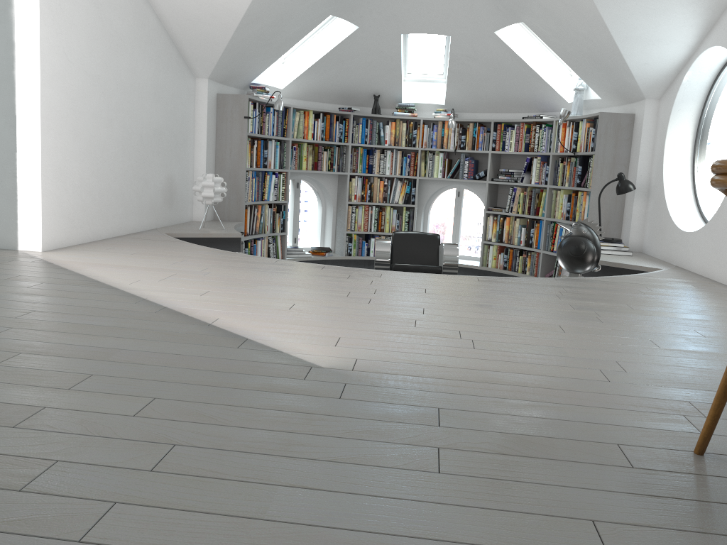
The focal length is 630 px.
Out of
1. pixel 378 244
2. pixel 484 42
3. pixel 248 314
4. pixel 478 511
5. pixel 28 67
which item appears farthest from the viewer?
pixel 484 42

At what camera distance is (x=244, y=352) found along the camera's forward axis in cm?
221

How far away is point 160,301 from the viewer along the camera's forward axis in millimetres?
2900

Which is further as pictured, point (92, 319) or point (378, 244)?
point (378, 244)

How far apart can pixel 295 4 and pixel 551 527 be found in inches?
215

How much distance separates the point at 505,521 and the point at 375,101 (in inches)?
293

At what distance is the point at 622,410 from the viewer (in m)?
1.87

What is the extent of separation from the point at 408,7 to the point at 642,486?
6.42 metres

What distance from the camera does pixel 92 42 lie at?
452cm

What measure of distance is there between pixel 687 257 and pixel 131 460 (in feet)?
16.1

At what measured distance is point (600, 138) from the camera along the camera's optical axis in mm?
6371

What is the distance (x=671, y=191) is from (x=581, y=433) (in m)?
4.73

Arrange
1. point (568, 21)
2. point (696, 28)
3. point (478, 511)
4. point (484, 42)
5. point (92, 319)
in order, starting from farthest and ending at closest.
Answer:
point (484, 42)
point (568, 21)
point (696, 28)
point (92, 319)
point (478, 511)

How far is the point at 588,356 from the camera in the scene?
2.42m

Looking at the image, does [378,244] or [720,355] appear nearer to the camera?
[720,355]

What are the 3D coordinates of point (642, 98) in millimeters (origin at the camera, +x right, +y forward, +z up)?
(2693, 6067, 1498)

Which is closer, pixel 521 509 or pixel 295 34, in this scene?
pixel 521 509

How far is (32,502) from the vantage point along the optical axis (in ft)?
3.93

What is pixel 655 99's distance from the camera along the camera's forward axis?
602 cm

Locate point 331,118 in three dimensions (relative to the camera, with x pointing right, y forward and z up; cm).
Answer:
(-40, 804, 172)

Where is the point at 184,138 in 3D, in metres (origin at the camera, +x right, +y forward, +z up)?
(-1.79, 6.30, 1.15)

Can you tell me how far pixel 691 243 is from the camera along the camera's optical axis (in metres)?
5.05

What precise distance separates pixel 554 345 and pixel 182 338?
1.46m
